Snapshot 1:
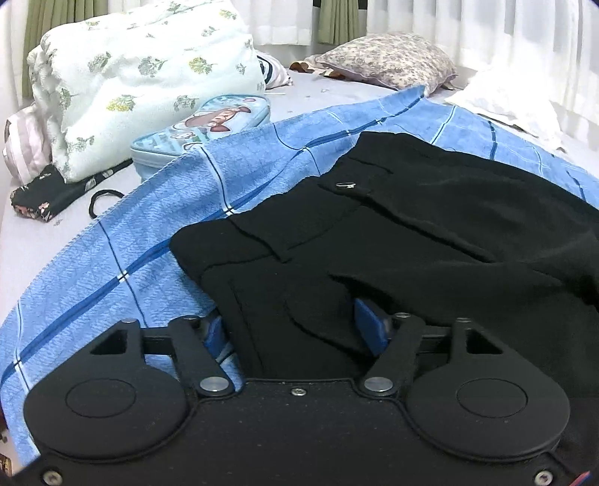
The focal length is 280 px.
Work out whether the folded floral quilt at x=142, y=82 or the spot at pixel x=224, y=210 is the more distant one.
The folded floral quilt at x=142, y=82
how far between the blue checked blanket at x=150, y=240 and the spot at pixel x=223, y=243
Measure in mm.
Approximately 62mm
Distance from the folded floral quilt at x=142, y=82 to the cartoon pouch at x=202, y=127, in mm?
Approximately 191mm
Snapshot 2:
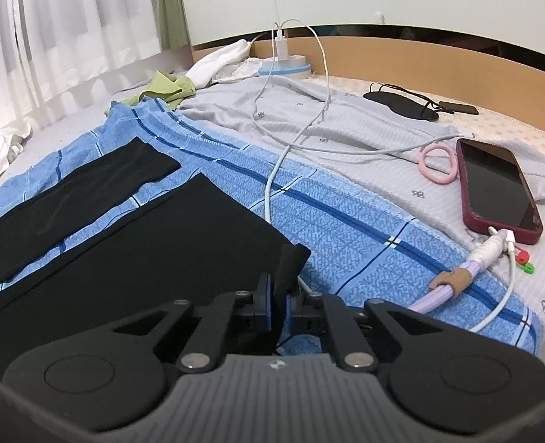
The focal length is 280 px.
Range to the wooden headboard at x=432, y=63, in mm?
Approximately 417mm
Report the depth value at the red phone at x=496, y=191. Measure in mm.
Approximately 189mm
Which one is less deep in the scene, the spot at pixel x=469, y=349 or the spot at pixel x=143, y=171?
The spot at pixel x=469, y=349
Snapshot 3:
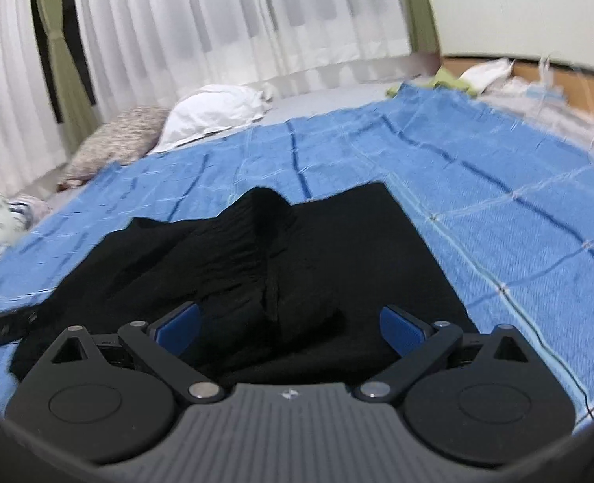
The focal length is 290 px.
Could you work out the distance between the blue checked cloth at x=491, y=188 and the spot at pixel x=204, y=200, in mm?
Approximately 387mm
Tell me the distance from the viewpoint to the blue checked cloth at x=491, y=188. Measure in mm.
Approximately 266mm
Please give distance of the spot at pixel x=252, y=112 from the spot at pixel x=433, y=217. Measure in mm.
Approximately 1032mm
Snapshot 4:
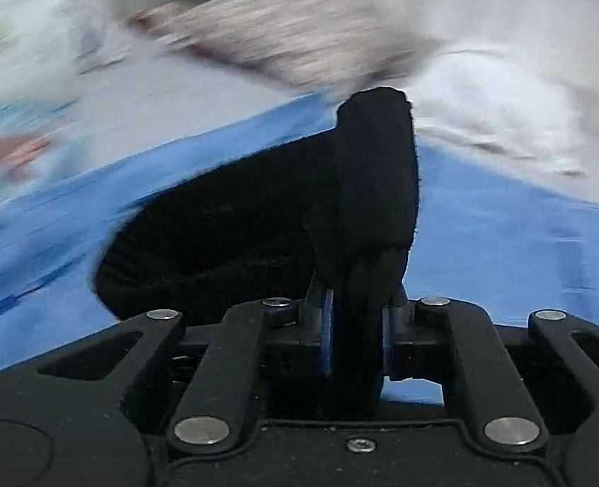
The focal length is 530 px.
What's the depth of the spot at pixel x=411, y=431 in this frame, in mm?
Approximately 65mm
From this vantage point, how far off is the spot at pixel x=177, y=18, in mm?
Approximately 1101mm
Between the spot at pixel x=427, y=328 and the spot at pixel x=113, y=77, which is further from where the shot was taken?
The spot at pixel x=113, y=77
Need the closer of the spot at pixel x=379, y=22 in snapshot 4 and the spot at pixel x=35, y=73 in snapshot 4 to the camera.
The spot at pixel x=35, y=73 in snapshot 4
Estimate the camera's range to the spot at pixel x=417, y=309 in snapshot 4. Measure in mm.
Approximately 108mm
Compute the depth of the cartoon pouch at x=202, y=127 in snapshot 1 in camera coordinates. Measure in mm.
Approximately 270mm
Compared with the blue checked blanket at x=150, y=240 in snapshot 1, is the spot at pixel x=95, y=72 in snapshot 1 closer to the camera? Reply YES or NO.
NO
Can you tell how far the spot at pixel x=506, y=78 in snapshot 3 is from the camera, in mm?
Approximately 711mm
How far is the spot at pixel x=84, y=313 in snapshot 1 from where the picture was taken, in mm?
Approximately 138mm
